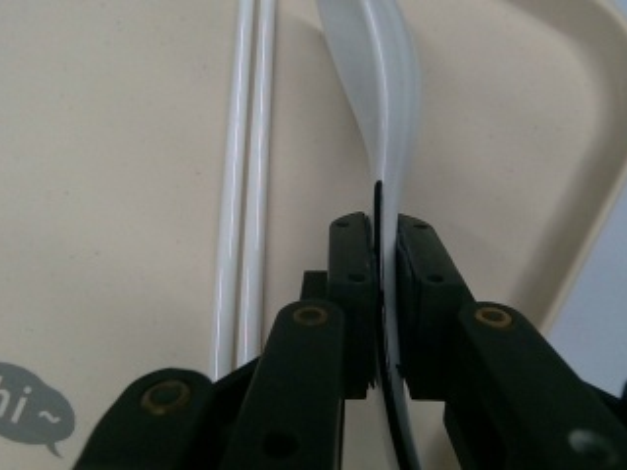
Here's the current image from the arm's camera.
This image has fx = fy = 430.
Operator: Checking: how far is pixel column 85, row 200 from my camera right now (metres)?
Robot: 0.128 m
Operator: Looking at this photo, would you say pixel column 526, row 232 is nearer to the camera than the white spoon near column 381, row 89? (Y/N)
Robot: N
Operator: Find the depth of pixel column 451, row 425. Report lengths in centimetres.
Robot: 7.4 cm
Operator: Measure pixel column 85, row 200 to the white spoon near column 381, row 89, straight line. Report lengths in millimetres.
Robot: 91 mm
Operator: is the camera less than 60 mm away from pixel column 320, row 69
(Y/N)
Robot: N
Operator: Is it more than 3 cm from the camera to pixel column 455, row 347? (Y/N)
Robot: Y
